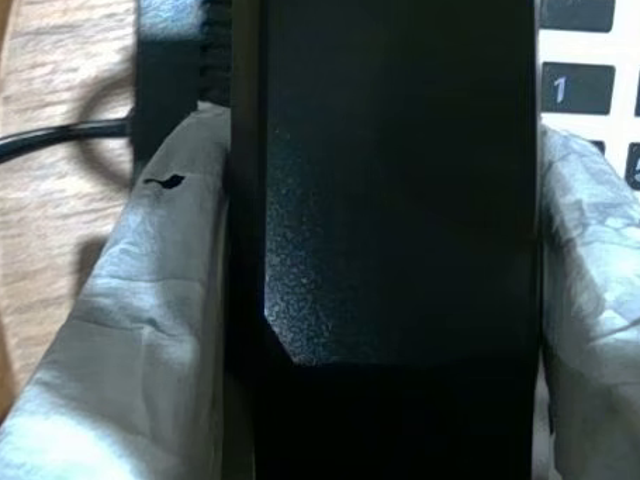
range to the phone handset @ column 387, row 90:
11.2 cm
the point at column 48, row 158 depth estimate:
21.1 cm
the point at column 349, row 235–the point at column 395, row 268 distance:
0.7 cm
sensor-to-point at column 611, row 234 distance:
11.0 cm
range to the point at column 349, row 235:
11.2 cm
